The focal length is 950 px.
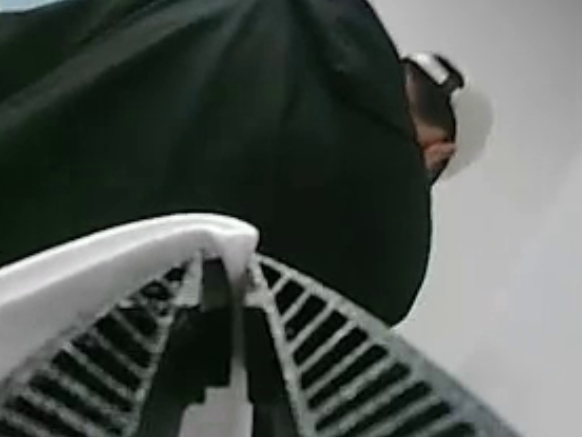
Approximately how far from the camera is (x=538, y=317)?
1652 mm

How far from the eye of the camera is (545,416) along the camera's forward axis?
157.4 cm

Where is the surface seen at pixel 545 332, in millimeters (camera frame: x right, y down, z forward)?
(425, 188, 1638)

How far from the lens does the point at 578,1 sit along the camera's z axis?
6.968 ft

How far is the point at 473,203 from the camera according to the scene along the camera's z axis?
2006 mm

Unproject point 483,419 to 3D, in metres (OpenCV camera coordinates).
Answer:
(0.019, 0.019, 0.096)

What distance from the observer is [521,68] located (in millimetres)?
2087

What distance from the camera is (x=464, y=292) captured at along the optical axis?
6.403 ft

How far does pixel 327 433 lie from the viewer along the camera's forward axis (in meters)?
0.096

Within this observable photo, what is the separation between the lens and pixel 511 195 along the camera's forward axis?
6.577 feet

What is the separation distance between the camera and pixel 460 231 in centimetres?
199.1
